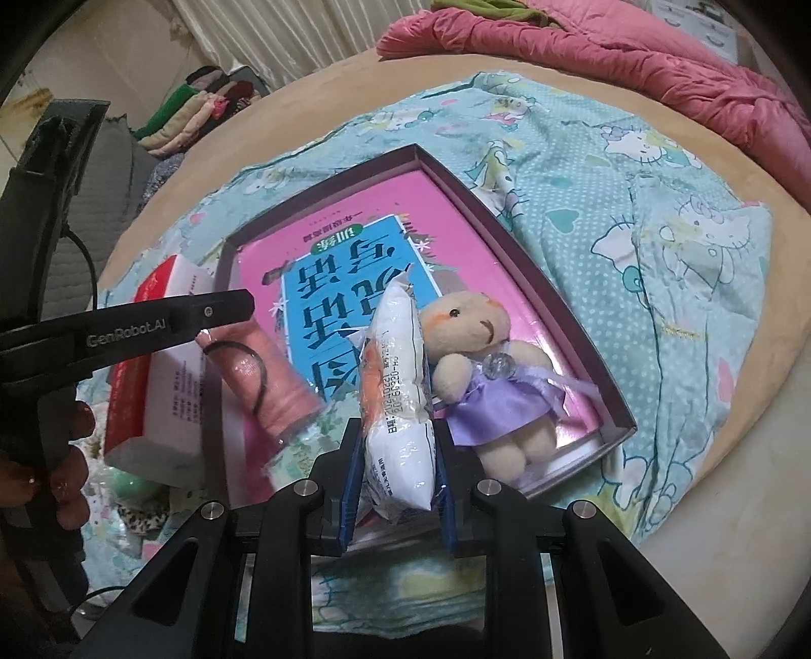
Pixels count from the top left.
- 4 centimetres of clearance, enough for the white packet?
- yes
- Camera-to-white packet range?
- approx. 10.4 centimetres
